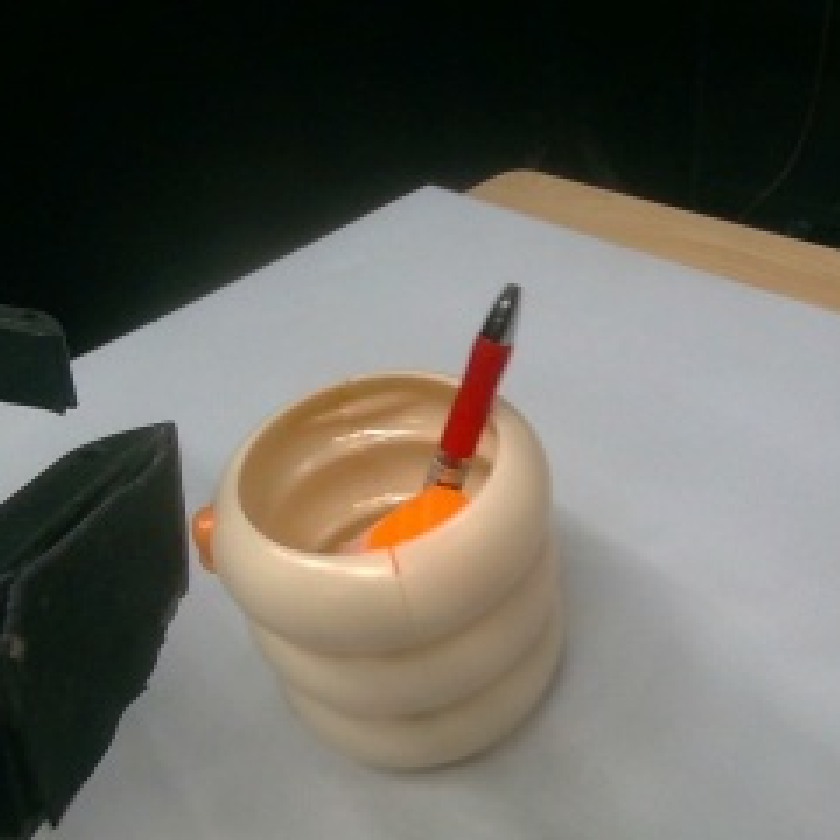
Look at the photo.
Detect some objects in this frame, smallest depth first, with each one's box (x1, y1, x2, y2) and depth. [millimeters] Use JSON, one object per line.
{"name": "beige ceramic cup", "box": [196, 371, 564, 766], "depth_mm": 208}
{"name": "red pen", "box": [427, 284, 522, 490], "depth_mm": 215}

